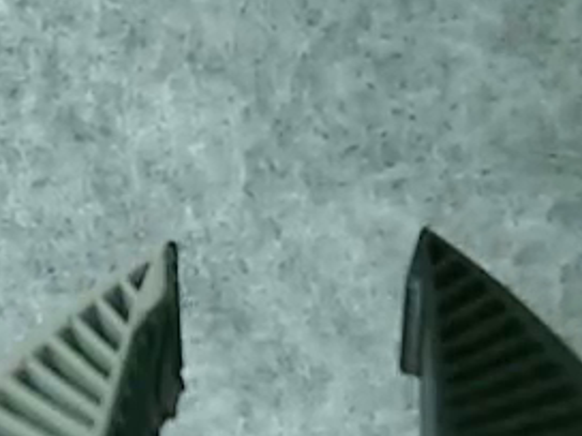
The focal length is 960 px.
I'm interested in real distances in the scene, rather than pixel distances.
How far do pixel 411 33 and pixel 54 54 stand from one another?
5.7 centimetres

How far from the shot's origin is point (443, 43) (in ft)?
0.496

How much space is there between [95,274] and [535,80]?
79 mm

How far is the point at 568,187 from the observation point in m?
0.158

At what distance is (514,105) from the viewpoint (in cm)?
15.4

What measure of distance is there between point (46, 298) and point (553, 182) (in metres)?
0.086

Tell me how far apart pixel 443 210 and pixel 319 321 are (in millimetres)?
28

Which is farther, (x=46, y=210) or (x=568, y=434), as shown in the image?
(x=46, y=210)

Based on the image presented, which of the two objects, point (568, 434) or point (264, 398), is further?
point (264, 398)

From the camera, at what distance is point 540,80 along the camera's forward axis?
0.153 metres

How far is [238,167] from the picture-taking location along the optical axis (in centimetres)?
15.7

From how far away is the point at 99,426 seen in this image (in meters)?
0.094

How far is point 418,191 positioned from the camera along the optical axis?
0.519ft

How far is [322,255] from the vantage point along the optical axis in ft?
0.529

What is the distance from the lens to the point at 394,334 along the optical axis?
0.165m

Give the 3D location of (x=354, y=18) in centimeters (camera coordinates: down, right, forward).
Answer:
(-3.1, 1.0, 15.0)

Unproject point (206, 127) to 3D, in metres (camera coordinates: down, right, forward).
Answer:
(-0.015, -0.014, 0.155)

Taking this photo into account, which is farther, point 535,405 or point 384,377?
point 384,377

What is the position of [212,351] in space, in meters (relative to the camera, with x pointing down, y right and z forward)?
(0.023, -0.013, 0.166)

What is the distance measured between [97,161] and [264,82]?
0.099 feet

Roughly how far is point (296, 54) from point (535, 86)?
38mm
